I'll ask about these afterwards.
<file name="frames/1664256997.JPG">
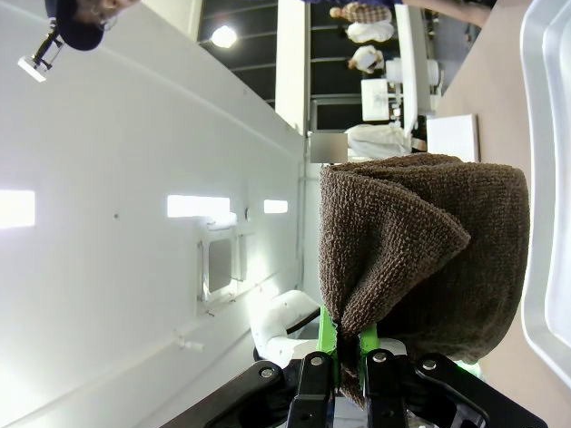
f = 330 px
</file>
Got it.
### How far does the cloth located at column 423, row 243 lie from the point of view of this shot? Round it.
0.1 metres

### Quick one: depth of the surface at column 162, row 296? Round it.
2.4 metres

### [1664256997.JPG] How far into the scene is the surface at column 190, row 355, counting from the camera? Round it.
2.8 metres

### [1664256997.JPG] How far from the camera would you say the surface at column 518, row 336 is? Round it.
0.3 metres

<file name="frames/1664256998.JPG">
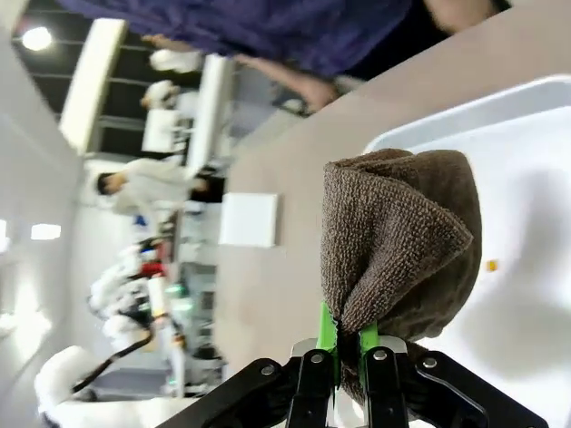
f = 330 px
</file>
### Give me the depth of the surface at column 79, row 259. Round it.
5.1 metres

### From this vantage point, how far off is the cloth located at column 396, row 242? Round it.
0.1 metres

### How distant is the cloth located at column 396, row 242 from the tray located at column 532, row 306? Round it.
0.2 metres

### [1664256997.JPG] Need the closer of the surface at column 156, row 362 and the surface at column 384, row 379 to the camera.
the surface at column 384, row 379

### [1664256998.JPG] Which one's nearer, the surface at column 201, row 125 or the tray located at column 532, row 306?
the tray located at column 532, row 306

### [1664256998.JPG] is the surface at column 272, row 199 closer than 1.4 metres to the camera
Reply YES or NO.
YES

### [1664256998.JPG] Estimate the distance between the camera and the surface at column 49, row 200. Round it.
3.7 metres

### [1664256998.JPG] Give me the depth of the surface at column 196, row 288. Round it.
2.3 metres

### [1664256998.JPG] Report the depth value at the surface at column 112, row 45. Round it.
4.7 metres

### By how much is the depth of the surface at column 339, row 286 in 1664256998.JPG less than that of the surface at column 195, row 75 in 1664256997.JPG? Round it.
2.7 metres

